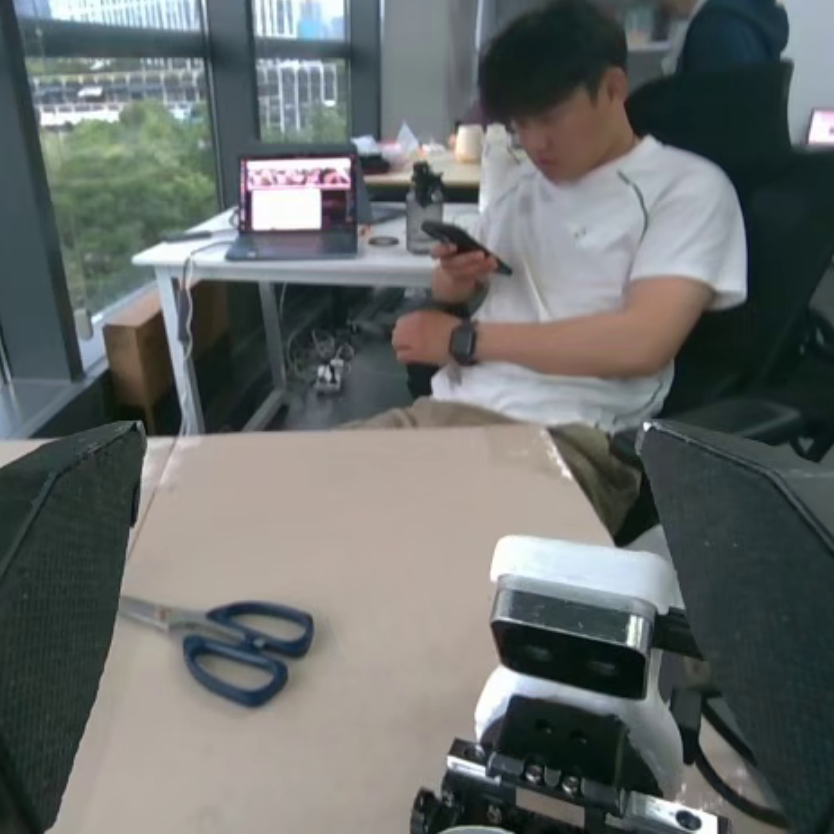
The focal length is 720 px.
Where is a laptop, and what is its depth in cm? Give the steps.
Location: (297, 191)
Endpoints: (239, 203), (356, 203)
Size in the image = 356 - 239 = 117 px
Real size ≈ 25.9 cm
Distance from the camera = focal length × real size / size in the image = 720 × 25.9 / 117 = 159.4 cm
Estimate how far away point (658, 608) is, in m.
0.195
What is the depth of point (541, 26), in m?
0.968
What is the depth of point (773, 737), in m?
0.074
